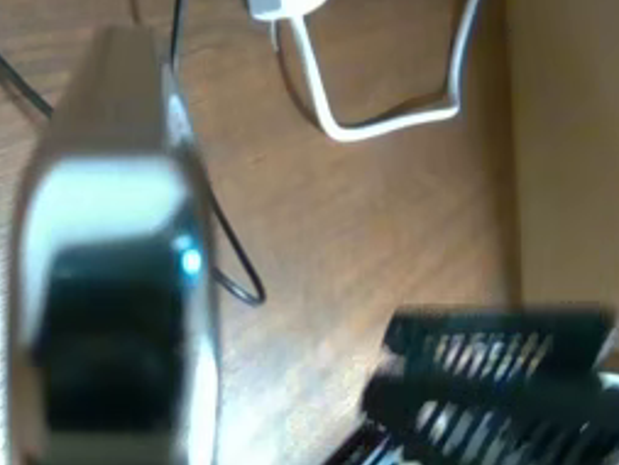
### What's the depth of the point at <311, 336> in this frame?
Approximately 0.579 m.

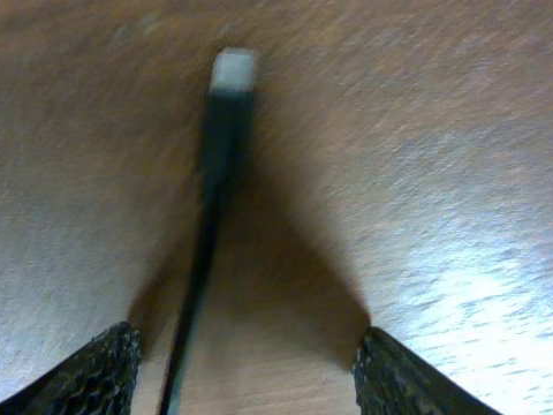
### What's the depth of the point at <69, 235> in this frame?
Approximately 0.089 m.

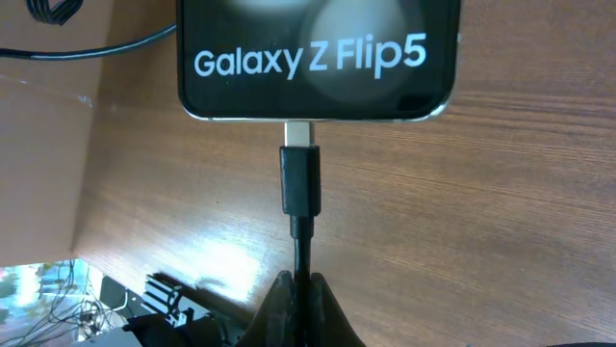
### What's the depth of the point at <54, 66> in this frame?
Approximately 0.715 m.

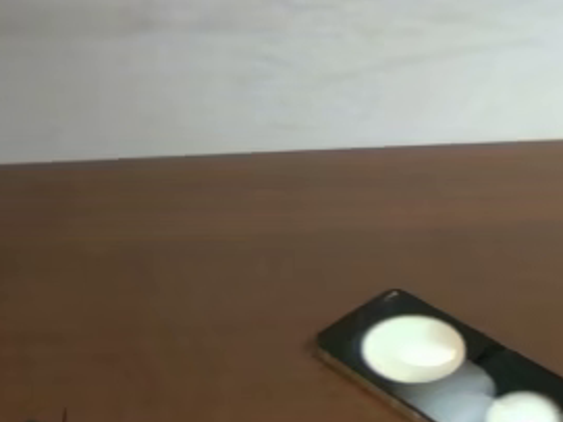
### What's the depth of the point at <347, 177> in this frame?
Approximately 0.574 m.

